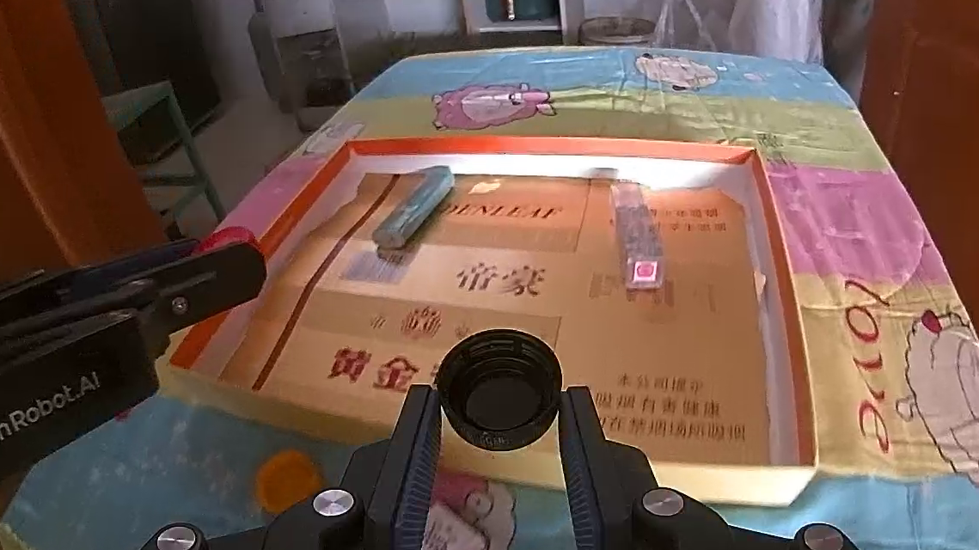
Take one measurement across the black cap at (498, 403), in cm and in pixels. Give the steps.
Physical size ≈ 3.0 cm
Edges: (498, 329), (498, 450)
Size in the image = 450 - 329 = 121 px
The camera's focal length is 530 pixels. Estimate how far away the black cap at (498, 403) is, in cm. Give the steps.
Distance from the camera = focal length × physical size / size in the image = 530 × 3.0 / 121 = 13.1 cm
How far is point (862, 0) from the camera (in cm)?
110.5
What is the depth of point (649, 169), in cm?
34.1
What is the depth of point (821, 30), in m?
1.144
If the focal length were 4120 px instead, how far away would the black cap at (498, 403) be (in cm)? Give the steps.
Distance from the camera = focal length × physical size / size in the image = 4120 × 3.0 / 121 = 102.1 cm
